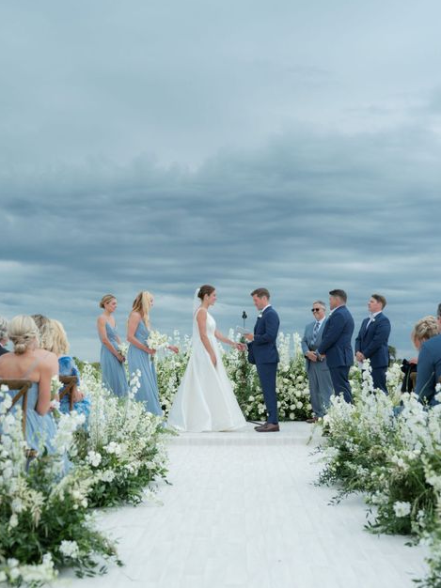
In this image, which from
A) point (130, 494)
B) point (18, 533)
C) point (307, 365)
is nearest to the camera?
point (18, 533)

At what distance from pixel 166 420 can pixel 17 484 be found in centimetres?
913

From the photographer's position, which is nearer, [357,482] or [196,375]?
[357,482]

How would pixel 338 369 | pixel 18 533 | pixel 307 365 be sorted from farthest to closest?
1. pixel 307 365
2. pixel 338 369
3. pixel 18 533

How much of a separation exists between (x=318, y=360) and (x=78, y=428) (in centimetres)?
653

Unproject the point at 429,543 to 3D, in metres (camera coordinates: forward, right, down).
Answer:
(4.21, 1.12, 1.34)

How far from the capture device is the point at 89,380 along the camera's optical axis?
9281 millimetres

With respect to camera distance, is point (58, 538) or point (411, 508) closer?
point (58, 538)

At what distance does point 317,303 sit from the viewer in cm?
1424

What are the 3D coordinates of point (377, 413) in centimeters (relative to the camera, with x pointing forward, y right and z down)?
(753, 150, 115)

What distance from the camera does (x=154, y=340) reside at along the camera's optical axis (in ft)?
42.3

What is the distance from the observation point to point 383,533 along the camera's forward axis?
6.14 meters

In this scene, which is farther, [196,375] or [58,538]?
[196,375]

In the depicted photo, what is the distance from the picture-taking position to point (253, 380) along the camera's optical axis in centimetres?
1573

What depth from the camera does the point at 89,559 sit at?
529 cm

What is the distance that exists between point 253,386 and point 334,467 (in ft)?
24.9

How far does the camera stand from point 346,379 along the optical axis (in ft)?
39.6

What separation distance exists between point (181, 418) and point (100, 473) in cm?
798

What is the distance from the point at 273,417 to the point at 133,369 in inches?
97.0

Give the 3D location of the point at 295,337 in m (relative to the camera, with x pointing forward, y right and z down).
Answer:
(16.69, 1.60, 0.93)

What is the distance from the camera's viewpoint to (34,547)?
500 cm

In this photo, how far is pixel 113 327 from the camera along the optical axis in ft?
42.2

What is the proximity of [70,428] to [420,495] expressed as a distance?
2.49 m
